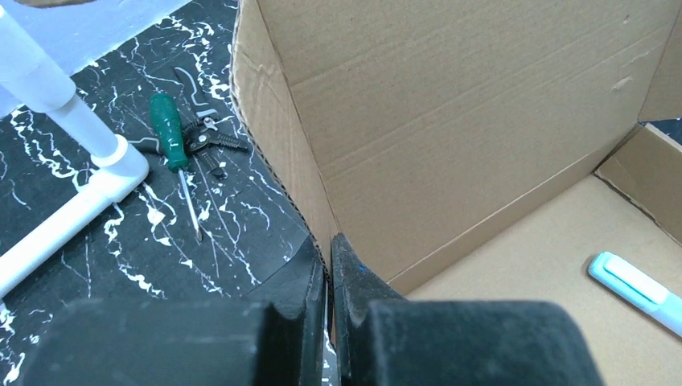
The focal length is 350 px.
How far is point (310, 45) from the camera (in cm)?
12.0
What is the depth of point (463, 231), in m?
0.249
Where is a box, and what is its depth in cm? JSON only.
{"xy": [441, 114], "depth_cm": 16.8}
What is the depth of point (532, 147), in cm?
22.5
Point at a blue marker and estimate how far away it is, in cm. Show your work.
Position in the image: (614, 273)
Edges: (633, 304), (650, 278)
Size in the image = √((650 − 633)² + (304 − 278)²) = 31 px
True size ≈ 2.2 cm
Depth = focal length × true size / size in the image = 350 × 2.2 / 31 = 24.8 cm
